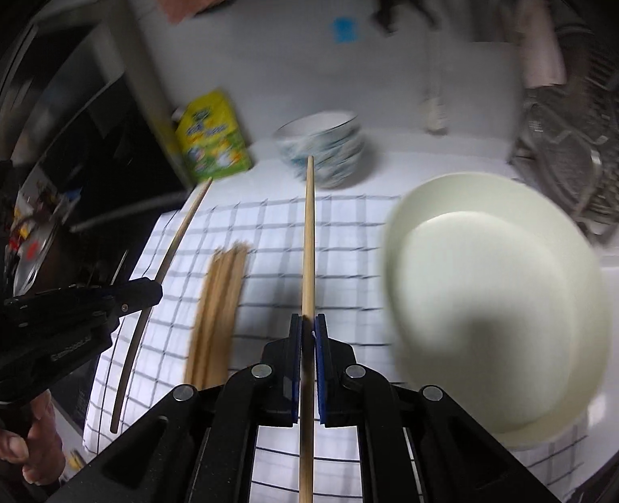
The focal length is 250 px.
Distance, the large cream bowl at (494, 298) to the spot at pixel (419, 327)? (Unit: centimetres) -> 9.4 centimetres
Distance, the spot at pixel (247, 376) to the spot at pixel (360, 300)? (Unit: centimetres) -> 19.9 centimetres
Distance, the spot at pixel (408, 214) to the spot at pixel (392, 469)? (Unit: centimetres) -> 24.1 centimetres
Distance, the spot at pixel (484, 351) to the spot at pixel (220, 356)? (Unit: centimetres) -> 27.0 centimetres
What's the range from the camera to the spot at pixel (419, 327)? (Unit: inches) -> 8.0 inches
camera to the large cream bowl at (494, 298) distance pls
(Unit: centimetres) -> 20.1 centimetres
